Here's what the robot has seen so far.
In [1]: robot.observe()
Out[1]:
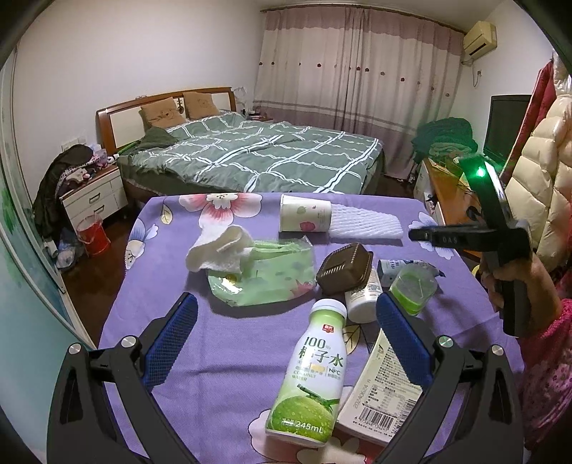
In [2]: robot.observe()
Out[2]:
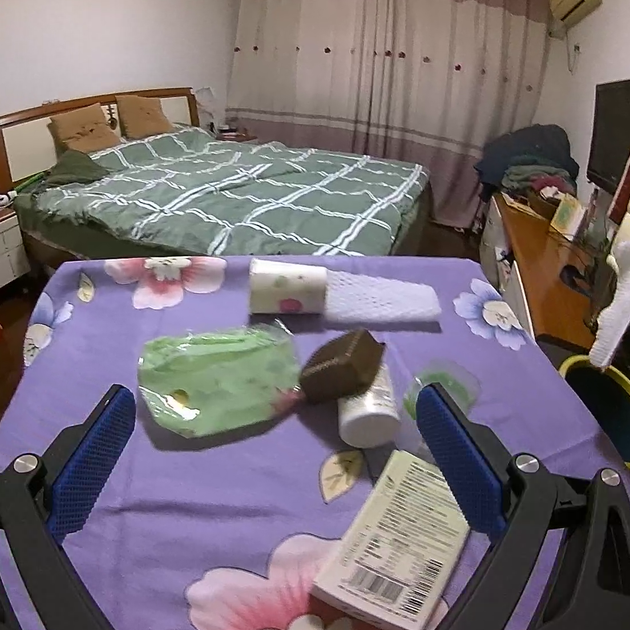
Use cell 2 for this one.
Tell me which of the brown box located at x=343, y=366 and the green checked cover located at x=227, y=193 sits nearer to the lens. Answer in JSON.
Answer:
{"estimate": "brown box"}
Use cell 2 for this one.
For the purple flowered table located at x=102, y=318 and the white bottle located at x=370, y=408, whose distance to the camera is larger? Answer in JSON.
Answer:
{"estimate": "purple flowered table"}
